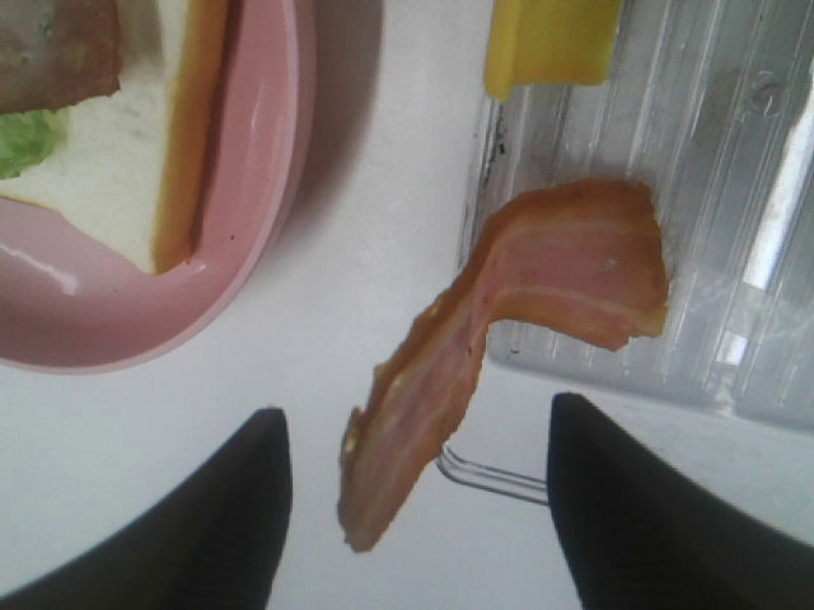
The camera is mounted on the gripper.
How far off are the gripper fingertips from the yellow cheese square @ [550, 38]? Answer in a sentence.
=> Measured from the fingertips, the yellow cheese square @ [550, 38] is 0.094 metres away.
